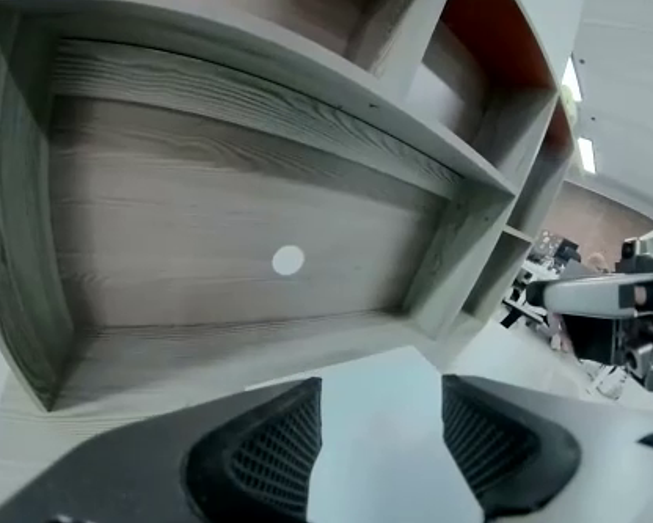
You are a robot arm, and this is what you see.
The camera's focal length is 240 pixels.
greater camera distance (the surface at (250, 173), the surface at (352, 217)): surface at (352, 217)
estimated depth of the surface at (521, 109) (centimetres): 29.5
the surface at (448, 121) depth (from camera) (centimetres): 34.7
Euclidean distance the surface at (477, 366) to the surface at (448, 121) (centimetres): 48.9
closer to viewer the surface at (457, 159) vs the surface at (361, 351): surface at (457, 159)
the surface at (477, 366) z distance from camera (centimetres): 39.9
